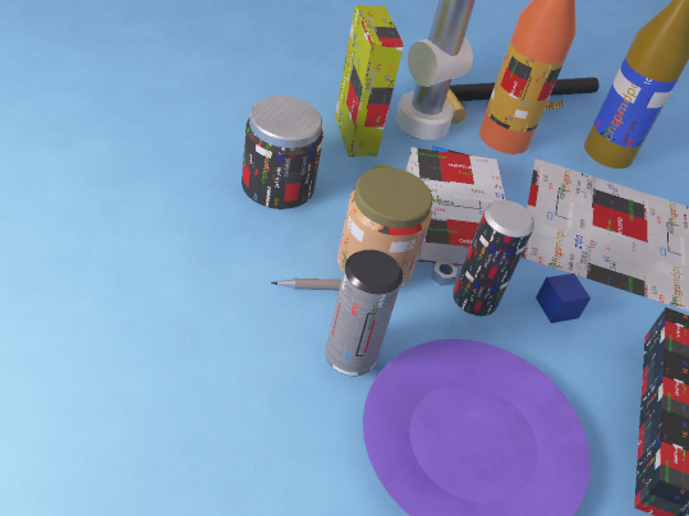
Prompt: Looking at this photo, would you say the can at (492,257) is nearer to the camera than pixel (488,138)? True or false?
Response: True.

Prompt: Distance between the jar at (387,217) and the can at (492,257) please
Response: ~11.5 cm.

Prompt: How much is the distance from pixel (504,448) to the plate at (476,443)?
Response: ~2.8 cm.

Prompt: What's the camera depth reading for the jar at (387,217)?
Response: ~75.5 cm.

Prompt: From where this photo was taken, how far away is pixel (331,110)?
Response: ~105.5 cm.

Prompt: I'm wondering how far pixel (685,213) is from pixel (410,273).
Response: ~44.9 cm.

